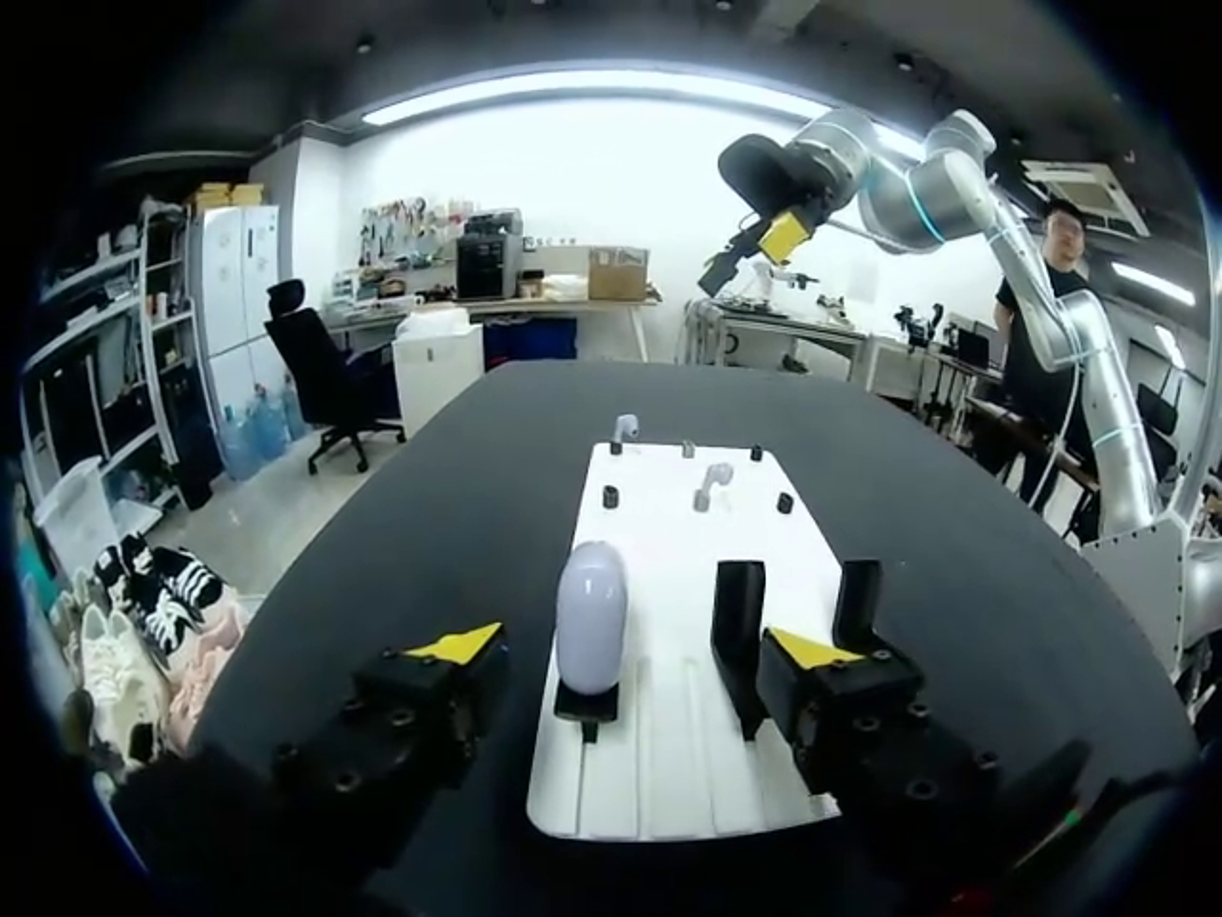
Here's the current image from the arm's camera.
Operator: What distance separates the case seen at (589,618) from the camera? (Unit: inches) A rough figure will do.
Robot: 5 inches
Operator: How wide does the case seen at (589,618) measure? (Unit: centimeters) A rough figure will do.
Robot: 2 centimeters
